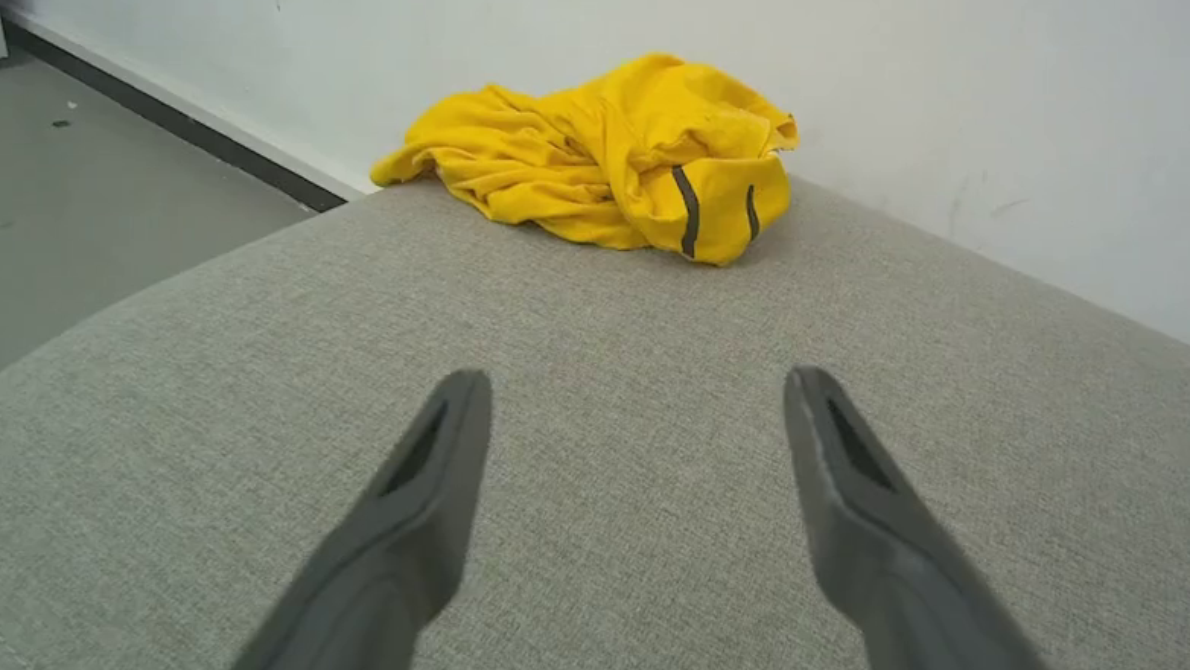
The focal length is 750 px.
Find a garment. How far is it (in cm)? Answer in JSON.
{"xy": [626, 162], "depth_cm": 36.2}
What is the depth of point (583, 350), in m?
0.310
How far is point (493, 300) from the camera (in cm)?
33.2
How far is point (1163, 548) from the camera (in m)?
0.270
